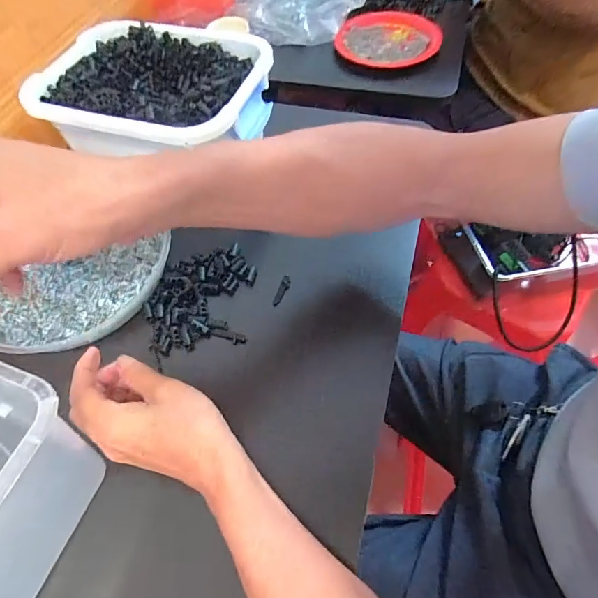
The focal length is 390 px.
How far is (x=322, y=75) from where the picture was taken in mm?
656

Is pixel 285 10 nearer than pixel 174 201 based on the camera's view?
No

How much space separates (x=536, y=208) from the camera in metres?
0.305

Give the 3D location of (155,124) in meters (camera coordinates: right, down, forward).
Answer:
(-0.140, -0.170, 0.375)

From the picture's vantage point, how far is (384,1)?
71.2 cm

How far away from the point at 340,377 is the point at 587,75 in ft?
2.224

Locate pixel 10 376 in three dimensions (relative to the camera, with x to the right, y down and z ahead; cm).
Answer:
(-16.9, 4.5, 22.3)

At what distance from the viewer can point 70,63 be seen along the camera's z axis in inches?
18.31

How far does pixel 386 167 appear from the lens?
11.39 inches

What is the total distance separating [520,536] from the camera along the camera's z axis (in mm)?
415

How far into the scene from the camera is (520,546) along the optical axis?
409 millimetres

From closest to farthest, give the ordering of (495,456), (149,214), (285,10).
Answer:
(149,214), (495,456), (285,10)

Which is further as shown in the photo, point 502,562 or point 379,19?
point 379,19

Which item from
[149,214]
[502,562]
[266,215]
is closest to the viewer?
[149,214]

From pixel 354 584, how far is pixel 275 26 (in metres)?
0.752

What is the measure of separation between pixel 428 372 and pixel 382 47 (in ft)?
1.767

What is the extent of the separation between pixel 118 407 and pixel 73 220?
0.154 meters

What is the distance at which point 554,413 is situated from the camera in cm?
46.8

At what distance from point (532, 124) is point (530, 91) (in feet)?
1.921

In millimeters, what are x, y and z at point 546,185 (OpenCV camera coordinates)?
(178, -82, 293)

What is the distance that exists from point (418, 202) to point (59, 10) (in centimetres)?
57.2

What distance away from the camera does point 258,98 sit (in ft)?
1.484

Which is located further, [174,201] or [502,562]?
[502,562]
